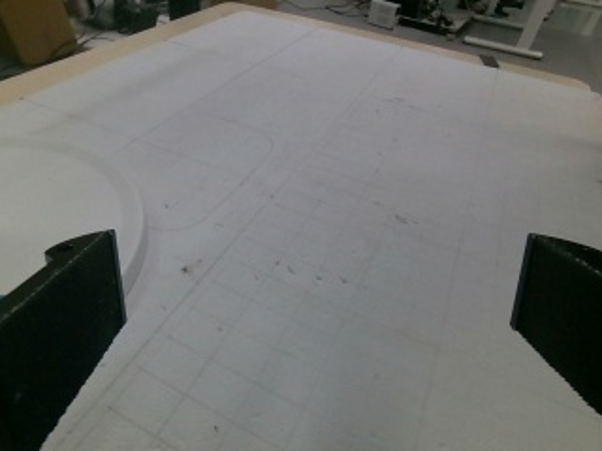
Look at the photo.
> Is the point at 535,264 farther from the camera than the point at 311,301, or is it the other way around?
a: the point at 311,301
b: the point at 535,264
a
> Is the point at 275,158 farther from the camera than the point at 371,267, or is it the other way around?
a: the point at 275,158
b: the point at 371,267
a
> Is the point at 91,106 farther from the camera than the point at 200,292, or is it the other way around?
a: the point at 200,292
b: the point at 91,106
b
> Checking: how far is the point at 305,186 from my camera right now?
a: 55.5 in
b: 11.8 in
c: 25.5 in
b
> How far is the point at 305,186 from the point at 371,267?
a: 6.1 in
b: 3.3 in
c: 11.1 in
b
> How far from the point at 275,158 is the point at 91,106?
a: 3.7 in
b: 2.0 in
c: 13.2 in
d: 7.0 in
d
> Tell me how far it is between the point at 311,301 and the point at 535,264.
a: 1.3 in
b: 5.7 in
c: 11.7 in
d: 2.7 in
b
